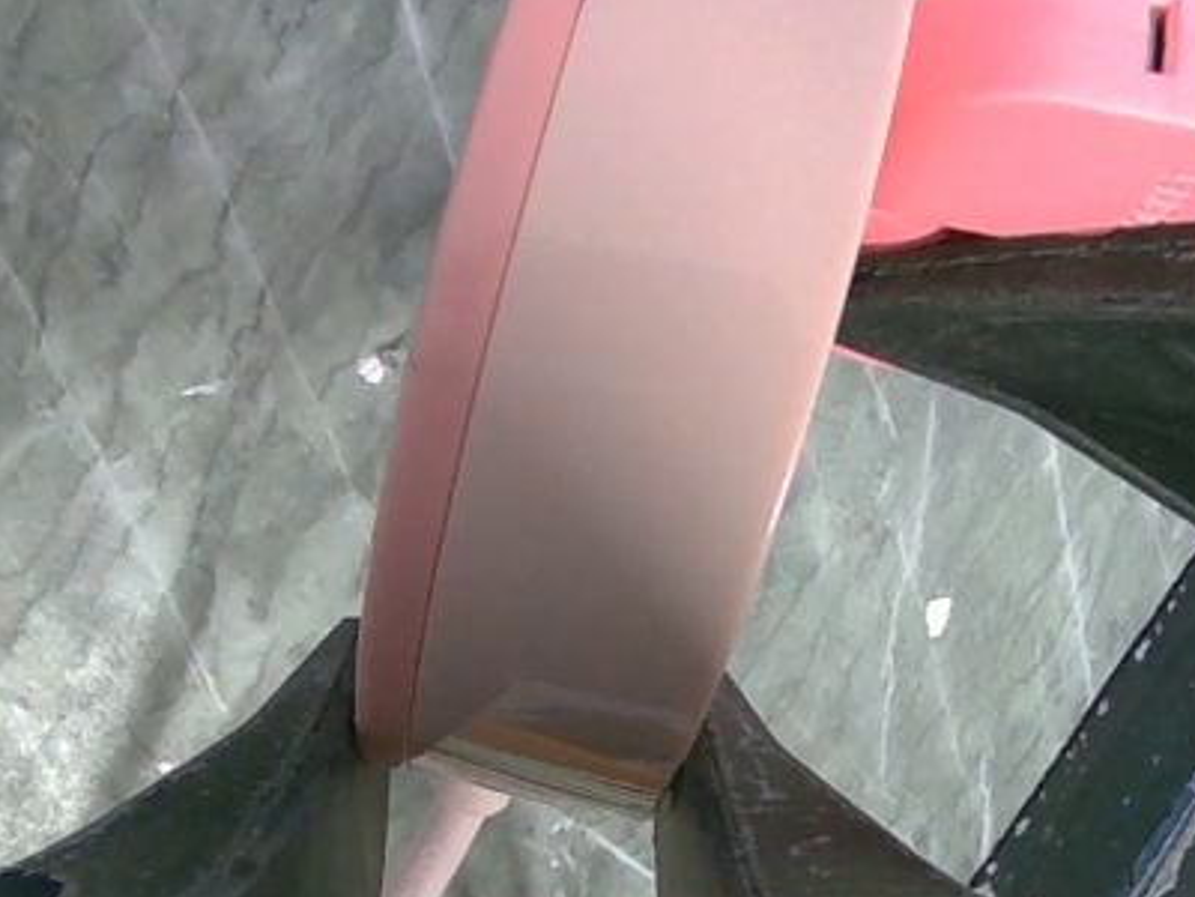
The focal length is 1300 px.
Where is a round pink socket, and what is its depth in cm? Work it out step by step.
Location: (691, 70)
Opposite edges: (437, 239), (830, 344)
Span in the image = sqrt((830 - 437)^2 + (344 - 239)^2) = 407 px
Actual span ≈ 2.8 cm
Depth = focal length * actual span / span in the image = 1300 * 2.8 / 407 = 8.9 cm
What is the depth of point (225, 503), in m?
0.21
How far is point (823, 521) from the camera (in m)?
0.28
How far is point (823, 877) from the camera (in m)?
0.08
